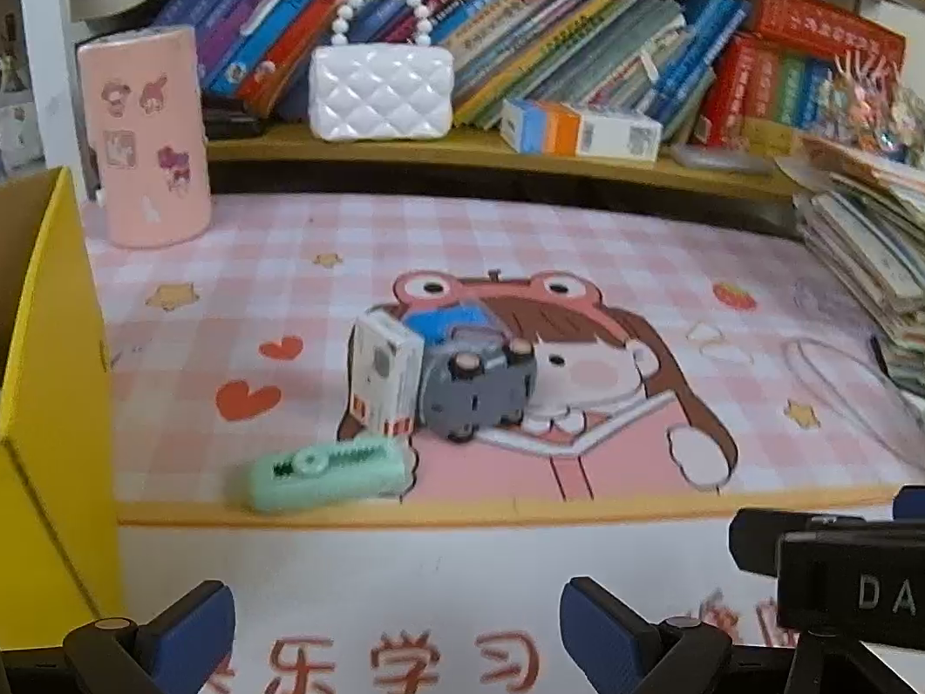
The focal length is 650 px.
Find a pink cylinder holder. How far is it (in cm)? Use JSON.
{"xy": [148, 135], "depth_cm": 39.6}
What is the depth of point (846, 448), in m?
0.318
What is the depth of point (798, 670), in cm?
7.6
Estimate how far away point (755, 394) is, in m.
0.351
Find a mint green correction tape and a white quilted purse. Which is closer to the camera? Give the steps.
Mint green correction tape: at (329, 477), depth ≈ 26.9 cm
White quilted purse: at (381, 90), depth ≈ 49.9 cm
Comparison: 26.9 < 49.9
Closer to the camera: mint green correction tape
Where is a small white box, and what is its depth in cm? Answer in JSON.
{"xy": [385, 376], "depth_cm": 28.4}
